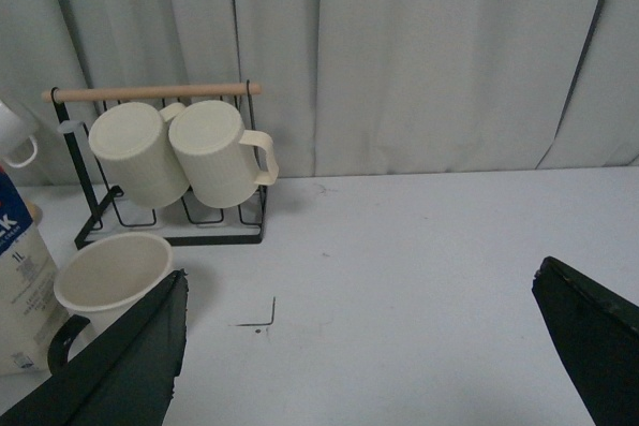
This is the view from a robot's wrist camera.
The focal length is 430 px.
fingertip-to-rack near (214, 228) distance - 44.6 centimeters
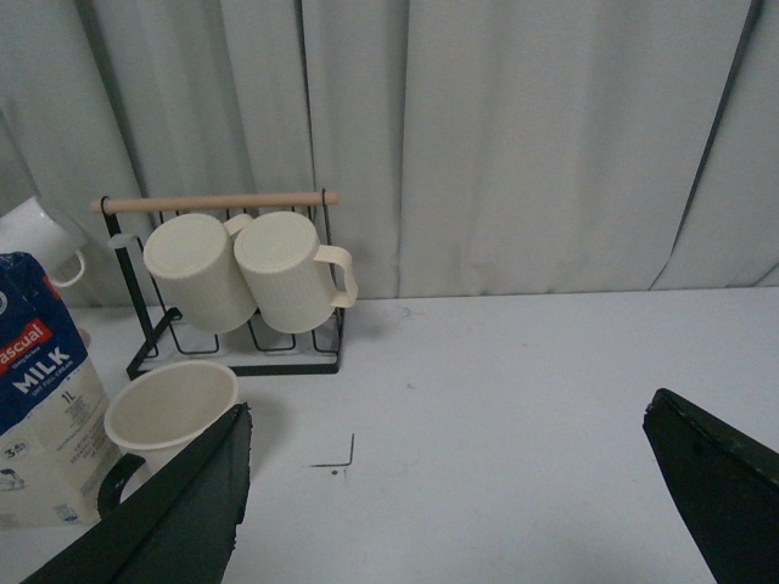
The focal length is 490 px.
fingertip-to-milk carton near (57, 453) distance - 32.9 centimeters
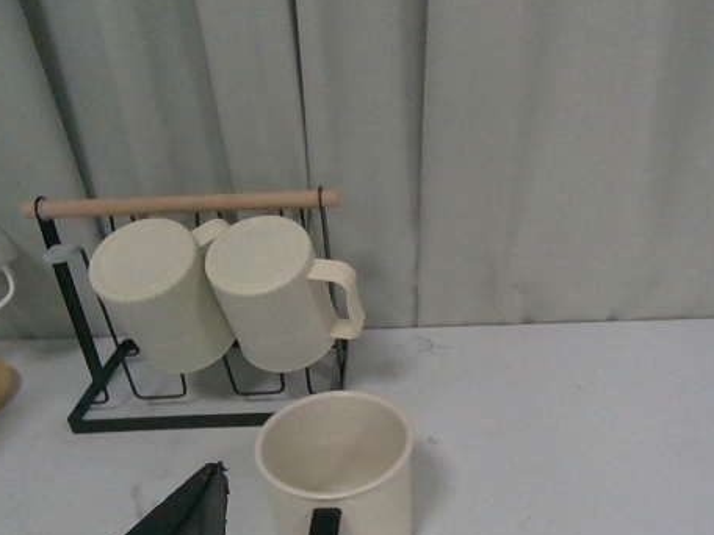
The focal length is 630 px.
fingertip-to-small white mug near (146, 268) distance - 37.1 centimeters
